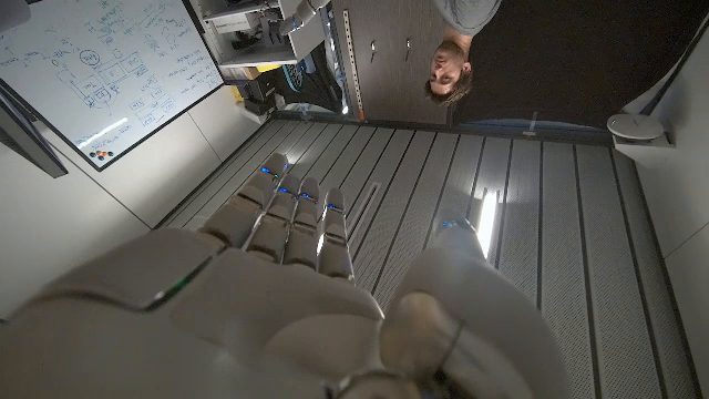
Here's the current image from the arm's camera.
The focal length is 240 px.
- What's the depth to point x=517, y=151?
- Approximately 1.83 metres.
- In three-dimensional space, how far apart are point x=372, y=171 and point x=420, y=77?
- Approximately 0.78 metres.
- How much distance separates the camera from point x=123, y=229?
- Approximately 1.96 metres.
